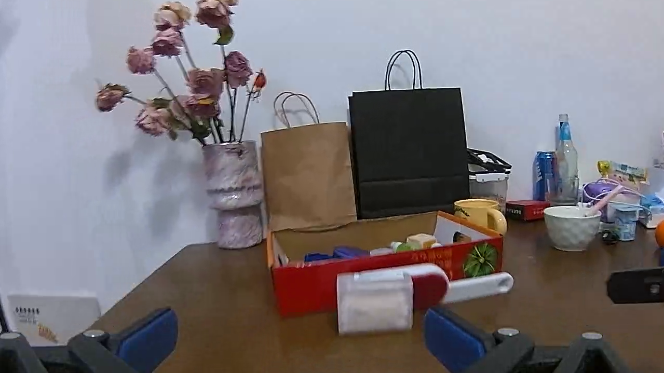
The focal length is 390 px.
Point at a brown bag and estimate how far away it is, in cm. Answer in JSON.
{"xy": [308, 174], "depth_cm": 88.2}
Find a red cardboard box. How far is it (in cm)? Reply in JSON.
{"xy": [305, 288], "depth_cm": 48.0}
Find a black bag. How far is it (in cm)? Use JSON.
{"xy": [408, 148], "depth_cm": 81.6}
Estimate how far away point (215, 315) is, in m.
0.512
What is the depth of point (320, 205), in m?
0.879
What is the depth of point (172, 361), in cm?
38.9
